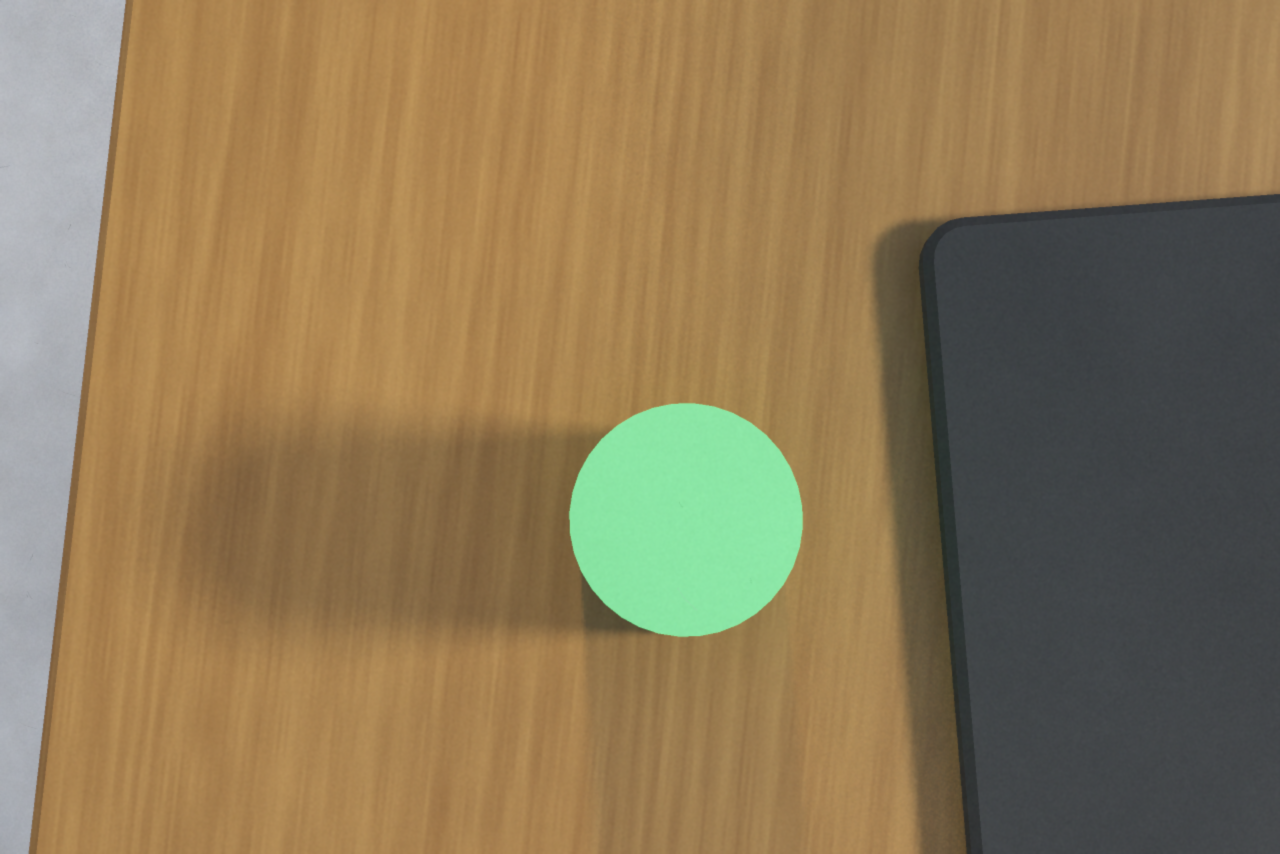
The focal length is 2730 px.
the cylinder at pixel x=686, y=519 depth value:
47.1 cm.
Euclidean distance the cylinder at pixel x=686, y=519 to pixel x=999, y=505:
8.9 cm.
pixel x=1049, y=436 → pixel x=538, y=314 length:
10.4 cm.
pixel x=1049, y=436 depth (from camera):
53.5 cm.
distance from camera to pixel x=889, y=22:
55.2 cm.
